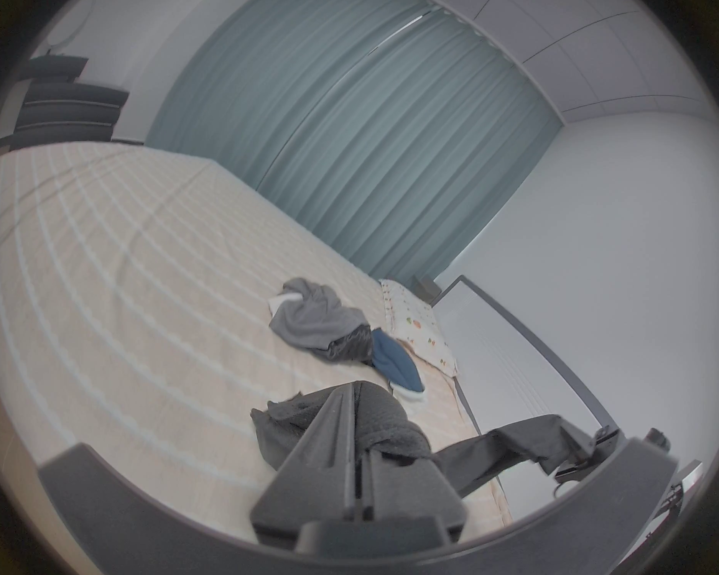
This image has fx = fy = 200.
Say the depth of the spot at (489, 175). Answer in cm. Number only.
136.2
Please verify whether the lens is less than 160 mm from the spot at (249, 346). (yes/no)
No
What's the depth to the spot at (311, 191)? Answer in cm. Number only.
144.6
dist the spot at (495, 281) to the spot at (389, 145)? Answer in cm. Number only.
123.1
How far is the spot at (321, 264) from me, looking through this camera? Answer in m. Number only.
0.963
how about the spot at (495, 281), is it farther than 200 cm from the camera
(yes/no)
No
